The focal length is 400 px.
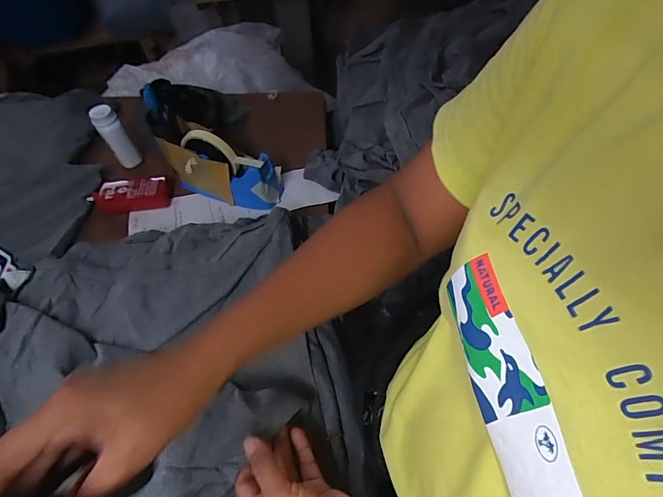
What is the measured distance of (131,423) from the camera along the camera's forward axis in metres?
0.220

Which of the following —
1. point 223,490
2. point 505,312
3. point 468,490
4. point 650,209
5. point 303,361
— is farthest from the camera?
point 303,361

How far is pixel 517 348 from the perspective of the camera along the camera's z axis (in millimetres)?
185

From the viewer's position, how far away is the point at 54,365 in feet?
1.210

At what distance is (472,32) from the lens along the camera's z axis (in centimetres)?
66.0

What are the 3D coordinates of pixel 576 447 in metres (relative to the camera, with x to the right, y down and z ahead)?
(0.094, 0.076, 0.153)

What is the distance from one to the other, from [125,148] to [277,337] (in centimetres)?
49.6

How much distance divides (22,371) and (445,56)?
2.201ft

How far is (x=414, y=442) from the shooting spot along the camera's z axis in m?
0.285

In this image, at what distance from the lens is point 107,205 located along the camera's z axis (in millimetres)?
593

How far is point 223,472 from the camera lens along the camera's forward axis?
1.105 feet

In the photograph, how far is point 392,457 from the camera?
0.307 meters

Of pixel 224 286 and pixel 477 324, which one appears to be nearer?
pixel 477 324

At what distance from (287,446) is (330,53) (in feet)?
4.858

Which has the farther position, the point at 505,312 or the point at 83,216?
the point at 83,216

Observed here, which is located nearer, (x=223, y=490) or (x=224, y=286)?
(x=223, y=490)

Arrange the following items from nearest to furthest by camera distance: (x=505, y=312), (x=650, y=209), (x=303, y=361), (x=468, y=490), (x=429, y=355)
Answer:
(x=650, y=209) < (x=505, y=312) < (x=468, y=490) < (x=429, y=355) < (x=303, y=361)

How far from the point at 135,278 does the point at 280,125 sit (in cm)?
40.1

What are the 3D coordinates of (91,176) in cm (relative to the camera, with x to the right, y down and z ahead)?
(-37.3, -11.1, 61.7)

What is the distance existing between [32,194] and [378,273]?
0.561 metres

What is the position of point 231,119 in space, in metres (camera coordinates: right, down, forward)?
(-0.174, -0.224, 0.692)

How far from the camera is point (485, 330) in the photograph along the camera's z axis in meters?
0.199

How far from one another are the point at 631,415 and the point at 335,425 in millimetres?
297
